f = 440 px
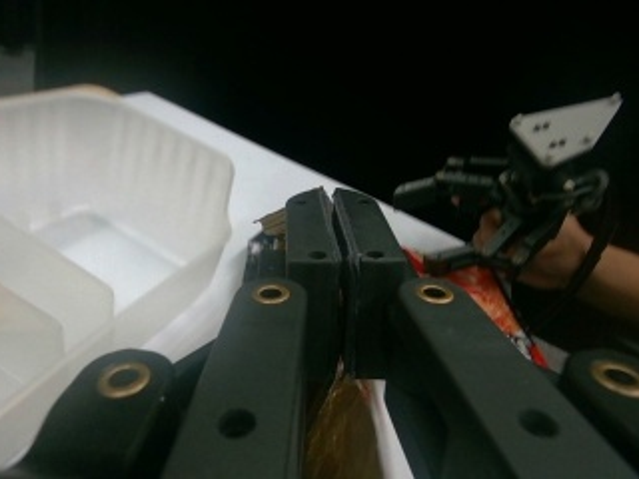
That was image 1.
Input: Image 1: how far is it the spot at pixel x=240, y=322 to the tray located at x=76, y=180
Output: 304 millimetres.
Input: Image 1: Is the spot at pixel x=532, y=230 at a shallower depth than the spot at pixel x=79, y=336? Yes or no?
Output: No.
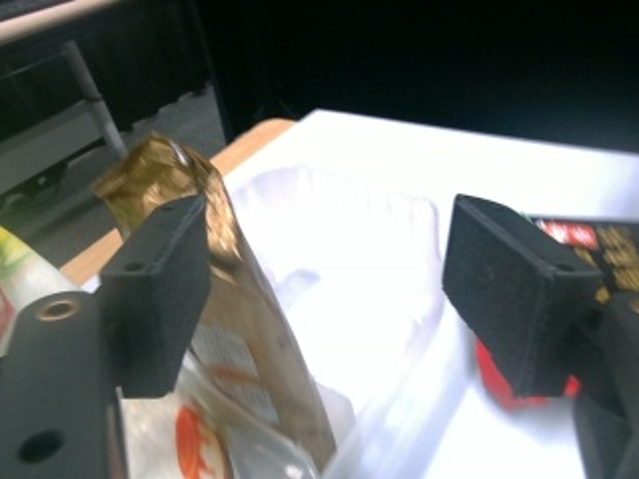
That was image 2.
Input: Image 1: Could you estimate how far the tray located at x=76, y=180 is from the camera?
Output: 316 millimetres.
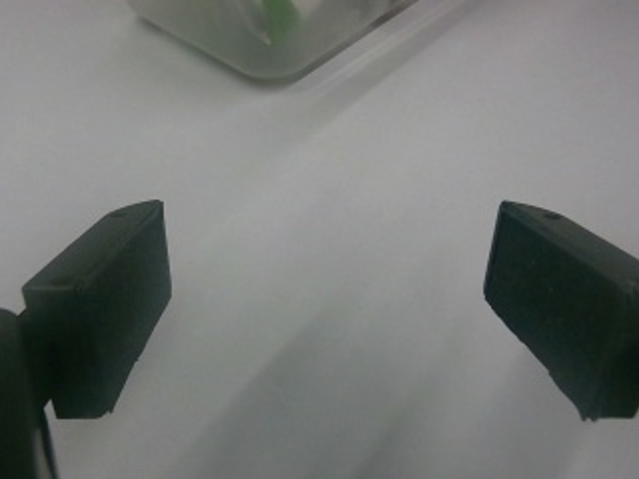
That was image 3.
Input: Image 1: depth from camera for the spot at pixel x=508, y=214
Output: 359 millimetres.
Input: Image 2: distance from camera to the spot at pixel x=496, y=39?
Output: 964 millimetres.
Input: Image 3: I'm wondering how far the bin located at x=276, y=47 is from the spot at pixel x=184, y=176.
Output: 69 millimetres.
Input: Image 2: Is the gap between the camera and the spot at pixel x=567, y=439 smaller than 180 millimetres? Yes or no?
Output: No.
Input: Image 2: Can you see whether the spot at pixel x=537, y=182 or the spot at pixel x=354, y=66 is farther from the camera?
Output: The spot at pixel x=354, y=66.
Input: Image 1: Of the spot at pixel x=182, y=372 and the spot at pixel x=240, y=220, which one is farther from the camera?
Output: The spot at pixel x=240, y=220.
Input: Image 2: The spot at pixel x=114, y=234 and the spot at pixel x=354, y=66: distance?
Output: 996 millimetres.
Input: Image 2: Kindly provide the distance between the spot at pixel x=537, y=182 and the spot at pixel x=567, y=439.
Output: 242 millimetres.
